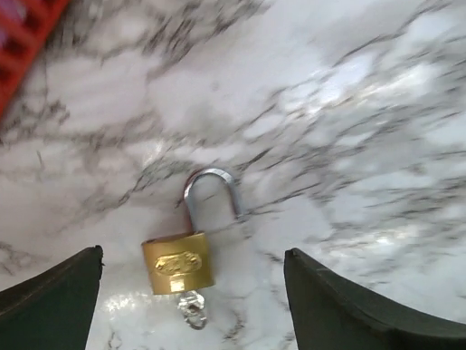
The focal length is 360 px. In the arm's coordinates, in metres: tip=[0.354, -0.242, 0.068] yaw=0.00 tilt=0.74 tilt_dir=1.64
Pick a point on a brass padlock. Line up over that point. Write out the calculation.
Brass padlock: pixel (178, 262)
Going straight down, the gripper lands at: (201, 234)
Offset right in the image ~ -0.013 m
Offset up in the image ~ -0.016 m
Image right, in the arm's axes = (cos(yaw), sin(yaw)) = (cos(0.00), sin(0.00)) = (1.000, 0.000)
Image up, in the arm's axes = (-sin(yaw), cos(yaw)) = (0.000, 1.000)
Move = offset right * image right + offset up * image up = -0.013 * (1.000, 0.000) + (-0.016) * (0.000, 1.000) = (-0.013, -0.016) m
Target = tip + move = (0.354, -0.242) + (-0.013, -0.016) = (0.341, -0.258) m
Length of the move = sqrt((-0.013)**2 + (-0.016)**2) = 0.021 m
Lined up already (within 0.02 m)? 0.021 >= 0.02, so no
